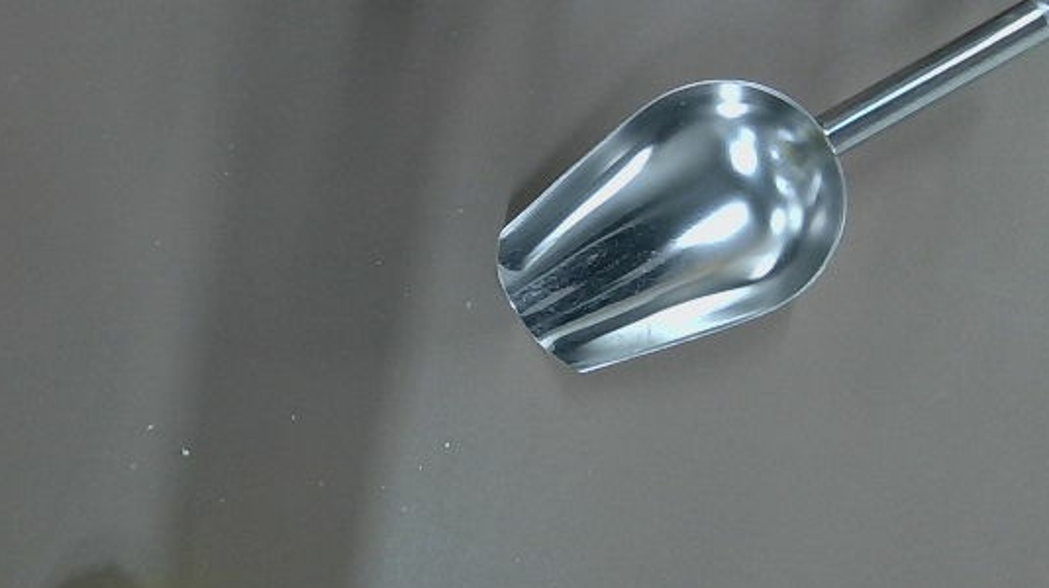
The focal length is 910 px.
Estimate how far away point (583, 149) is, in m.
0.401
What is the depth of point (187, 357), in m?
0.406
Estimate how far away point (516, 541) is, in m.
0.410
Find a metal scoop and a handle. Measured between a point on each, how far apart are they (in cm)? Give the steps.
Metal scoop: at (702, 216), depth: about 37.1 cm
Handle: at (1028, 24), depth: about 34.3 cm
Offset across the image: about 13.8 cm
Depth offset = 37.1 - 34.3 = 2.8 cm
Straight-line distance = sqrt(offset across the image^2 + depth offset^2) = sqrt(13.8^2 + 2.8^2) = 14.1 cm
